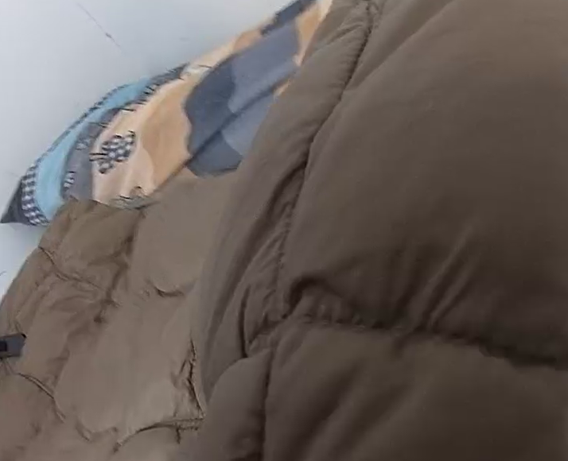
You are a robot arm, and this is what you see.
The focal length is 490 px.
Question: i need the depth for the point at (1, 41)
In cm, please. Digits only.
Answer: 108

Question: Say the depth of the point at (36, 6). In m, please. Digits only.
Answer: 1.16

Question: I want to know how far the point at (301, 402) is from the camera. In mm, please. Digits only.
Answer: 59

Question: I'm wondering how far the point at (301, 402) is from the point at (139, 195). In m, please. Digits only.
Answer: 0.83

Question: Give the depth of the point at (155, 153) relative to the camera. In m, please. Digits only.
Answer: 0.78

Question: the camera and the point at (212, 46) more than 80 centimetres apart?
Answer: yes

